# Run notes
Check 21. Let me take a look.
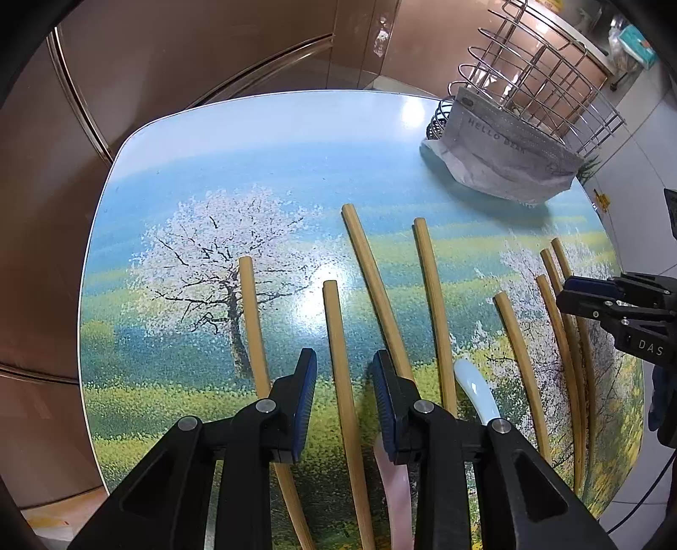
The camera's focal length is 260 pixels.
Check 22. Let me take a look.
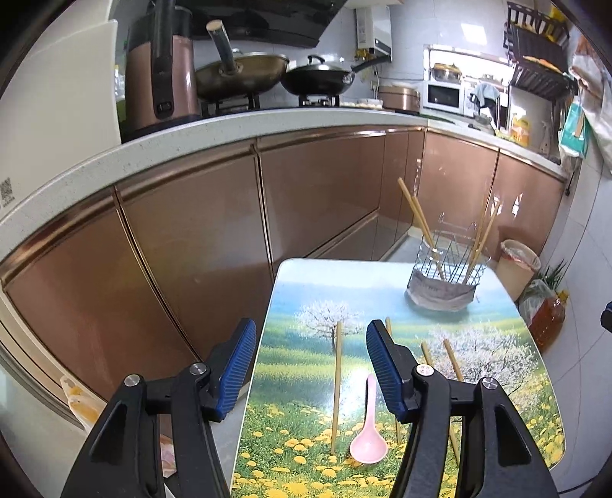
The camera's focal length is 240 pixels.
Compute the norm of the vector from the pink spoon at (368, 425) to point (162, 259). 40.2 centimetres
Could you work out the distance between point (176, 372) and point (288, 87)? 101.6 centimetres
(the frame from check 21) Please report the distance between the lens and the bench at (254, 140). 17.4 centimetres
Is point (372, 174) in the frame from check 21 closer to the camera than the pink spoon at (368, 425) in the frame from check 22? yes
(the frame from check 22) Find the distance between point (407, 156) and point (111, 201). 113.0 centimetres
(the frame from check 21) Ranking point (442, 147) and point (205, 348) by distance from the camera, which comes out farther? point (442, 147)
